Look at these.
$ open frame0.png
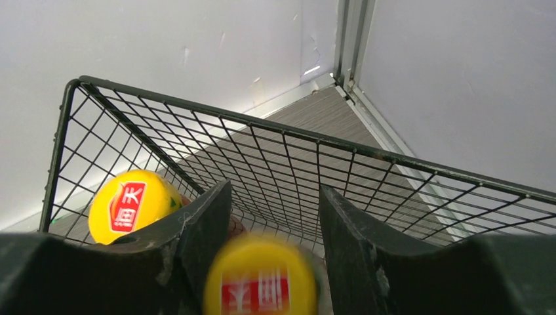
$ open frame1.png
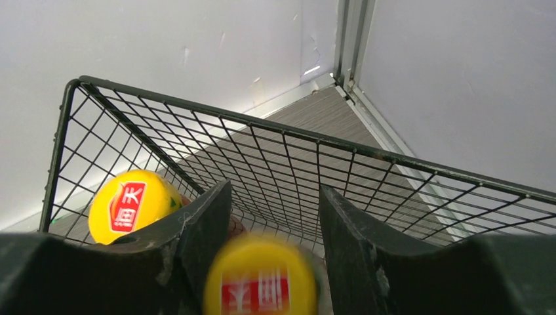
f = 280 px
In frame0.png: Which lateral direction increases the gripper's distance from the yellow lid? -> right
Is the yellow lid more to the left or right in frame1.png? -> left
